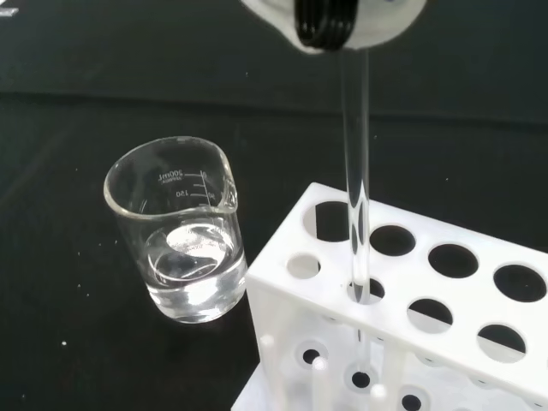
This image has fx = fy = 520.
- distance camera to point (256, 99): 50.2 cm
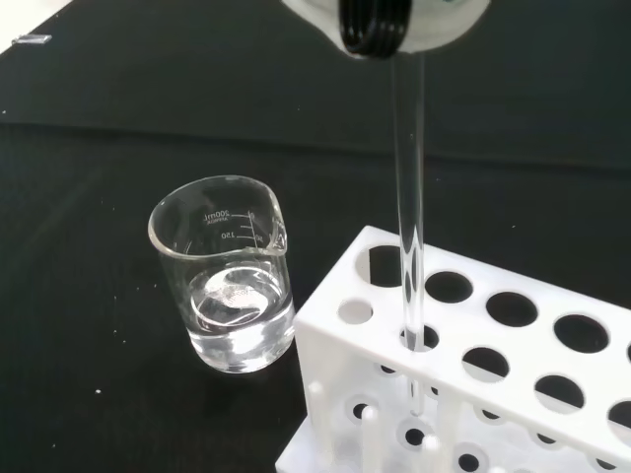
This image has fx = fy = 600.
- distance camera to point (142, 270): 42.5 cm
